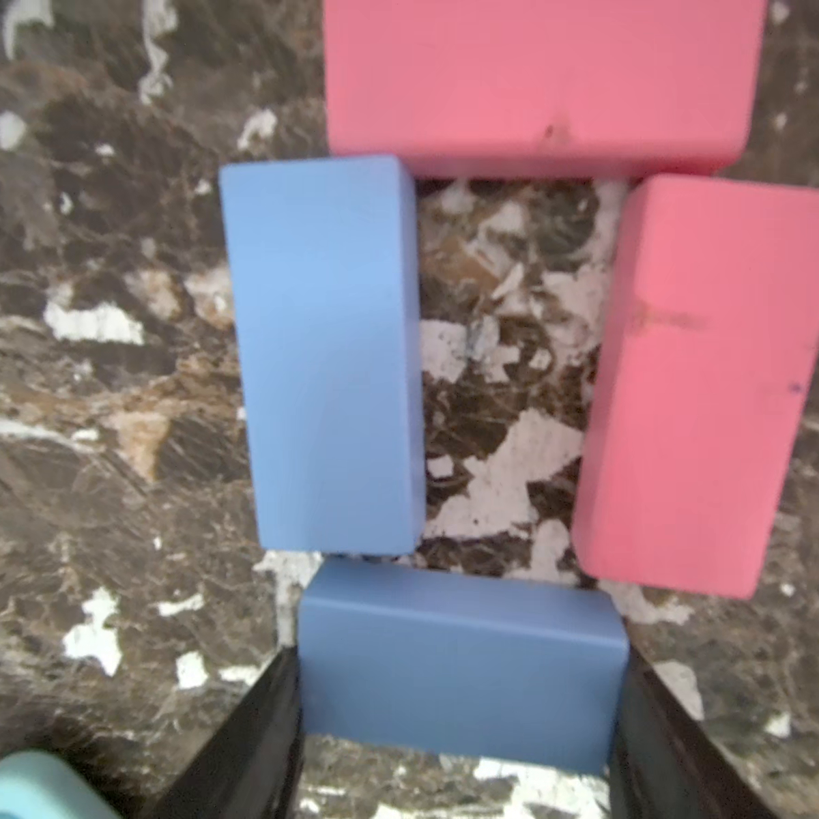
So is the pink block at column 709, row 383 left of the fingers, or right of them?
right
How far must the fingertips go to be at the light-blue block at column 462, row 673 (centimeters)? Leave out the unit.
1.1
Which one, up or down in the camera frame, makes the tool point straight at the pink block at column 709, row 383?
up
From where this photo was taken, how far away is the pink block at column 709, row 383 (centimeters)? Leave out the unit.
7.1
